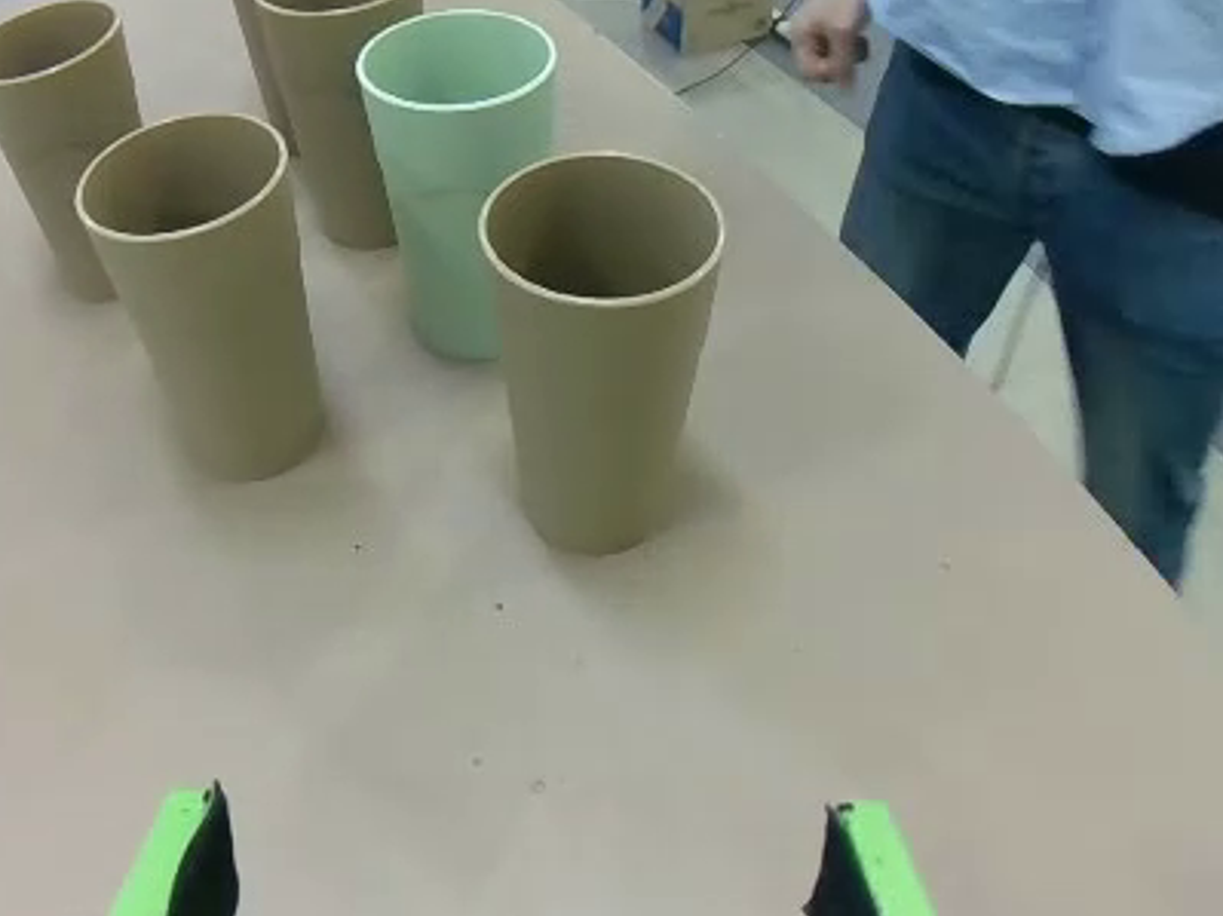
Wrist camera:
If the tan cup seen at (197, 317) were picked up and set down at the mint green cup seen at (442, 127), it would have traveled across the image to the right.
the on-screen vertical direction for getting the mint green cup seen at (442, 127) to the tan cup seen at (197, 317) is down
